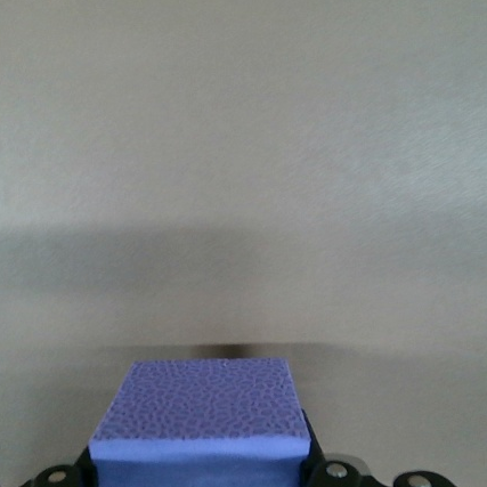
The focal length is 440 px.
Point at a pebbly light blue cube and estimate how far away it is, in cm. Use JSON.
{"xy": [200, 446], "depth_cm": 11.5}
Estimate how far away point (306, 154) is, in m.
0.194
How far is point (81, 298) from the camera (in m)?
0.209
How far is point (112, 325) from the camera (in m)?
0.210
